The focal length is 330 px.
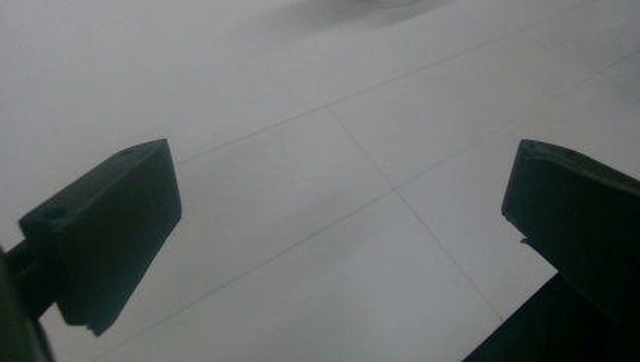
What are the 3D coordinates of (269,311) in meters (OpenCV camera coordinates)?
(-0.029, 0.075, 0.188)

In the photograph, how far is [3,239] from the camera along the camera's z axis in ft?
0.617

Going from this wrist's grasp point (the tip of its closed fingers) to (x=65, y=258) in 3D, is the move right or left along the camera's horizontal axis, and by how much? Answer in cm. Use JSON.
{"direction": "left", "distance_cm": 4.7}

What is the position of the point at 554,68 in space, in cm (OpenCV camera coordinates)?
(25.4, -12.2, 35.1)

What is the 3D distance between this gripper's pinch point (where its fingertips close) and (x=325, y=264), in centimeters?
11.4

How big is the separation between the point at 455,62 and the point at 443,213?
0.181 metres

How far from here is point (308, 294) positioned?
195mm

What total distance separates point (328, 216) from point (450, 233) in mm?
87

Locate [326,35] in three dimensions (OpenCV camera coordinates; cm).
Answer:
(0.7, -14.7, 32.9)

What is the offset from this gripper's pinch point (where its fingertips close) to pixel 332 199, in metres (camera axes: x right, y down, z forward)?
(0.004, 0.018, 0.124)

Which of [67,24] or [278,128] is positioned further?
[67,24]

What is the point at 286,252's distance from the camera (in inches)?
8.15

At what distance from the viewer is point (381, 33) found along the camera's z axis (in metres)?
0.342

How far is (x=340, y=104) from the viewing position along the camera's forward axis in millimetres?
281

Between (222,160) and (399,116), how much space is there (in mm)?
152

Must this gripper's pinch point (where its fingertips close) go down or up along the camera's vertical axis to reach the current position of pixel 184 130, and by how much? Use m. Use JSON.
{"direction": "up", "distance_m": 0.034}

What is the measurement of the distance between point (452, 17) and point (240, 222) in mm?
339

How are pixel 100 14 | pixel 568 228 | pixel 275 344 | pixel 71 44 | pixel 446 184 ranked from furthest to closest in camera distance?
pixel 100 14
pixel 71 44
pixel 446 184
pixel 275 344
pixel 568 228

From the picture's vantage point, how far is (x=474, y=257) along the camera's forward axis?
0.223 meters

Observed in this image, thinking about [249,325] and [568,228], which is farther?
[249,325]

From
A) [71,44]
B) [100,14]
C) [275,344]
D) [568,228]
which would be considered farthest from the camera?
[100,14]

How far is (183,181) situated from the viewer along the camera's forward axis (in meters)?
0.223

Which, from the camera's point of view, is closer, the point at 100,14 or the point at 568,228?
the point at 568,228

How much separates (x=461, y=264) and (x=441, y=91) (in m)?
0.167

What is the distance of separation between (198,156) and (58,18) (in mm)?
199

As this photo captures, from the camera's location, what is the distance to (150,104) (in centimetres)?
25.4

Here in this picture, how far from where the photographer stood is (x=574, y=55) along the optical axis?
0.370 meters
